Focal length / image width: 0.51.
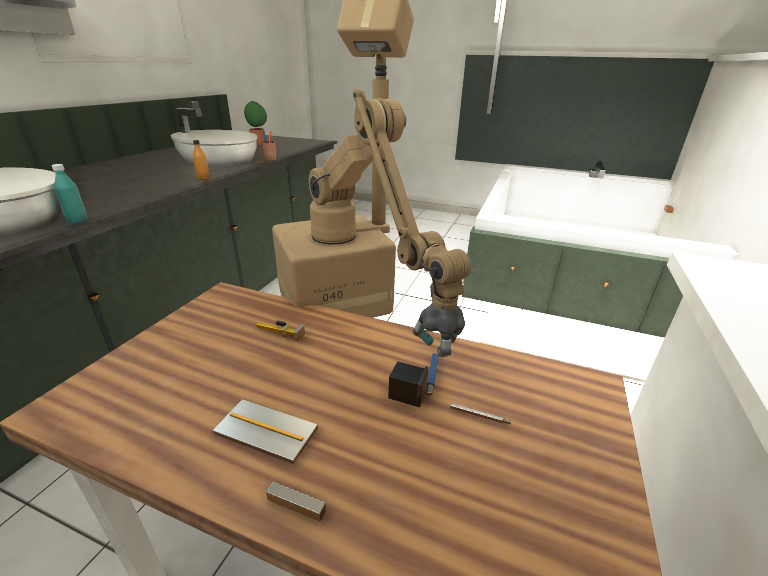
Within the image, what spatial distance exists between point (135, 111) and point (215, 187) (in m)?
1.134

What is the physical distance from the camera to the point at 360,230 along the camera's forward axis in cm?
144.0

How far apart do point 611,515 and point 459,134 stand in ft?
13.582

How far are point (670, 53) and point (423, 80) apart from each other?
2.169 metres

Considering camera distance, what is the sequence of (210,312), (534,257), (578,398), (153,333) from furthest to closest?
(534,257), (210,312), (153,333), (578,398)

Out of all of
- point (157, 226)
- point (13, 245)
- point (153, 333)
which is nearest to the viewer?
point (153, 333)

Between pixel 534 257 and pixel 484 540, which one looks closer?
pixel 484 540

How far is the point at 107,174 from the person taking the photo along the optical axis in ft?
7.403

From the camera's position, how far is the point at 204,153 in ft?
7.119

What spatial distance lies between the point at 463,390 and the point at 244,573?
1.048 metres

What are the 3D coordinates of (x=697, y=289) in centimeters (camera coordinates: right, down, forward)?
(100.1, 0.5, 128.5)

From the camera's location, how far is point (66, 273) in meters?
1.713

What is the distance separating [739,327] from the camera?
110.0cm

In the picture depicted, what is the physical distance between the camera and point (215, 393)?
0.967 meters

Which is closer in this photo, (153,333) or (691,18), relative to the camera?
(153,333)

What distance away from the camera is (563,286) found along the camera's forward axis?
2.698 meters

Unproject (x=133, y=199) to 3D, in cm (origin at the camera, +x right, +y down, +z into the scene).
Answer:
(-116.6, -41.2, 187.3)

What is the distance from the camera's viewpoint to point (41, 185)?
1.498 meters

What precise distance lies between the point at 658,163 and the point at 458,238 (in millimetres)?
1968

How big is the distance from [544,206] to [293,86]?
9.764 feet

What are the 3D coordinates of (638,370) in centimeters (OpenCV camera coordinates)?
(144.5, 46.8, 228.6)

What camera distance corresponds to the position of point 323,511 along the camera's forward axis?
70.7 centimetres
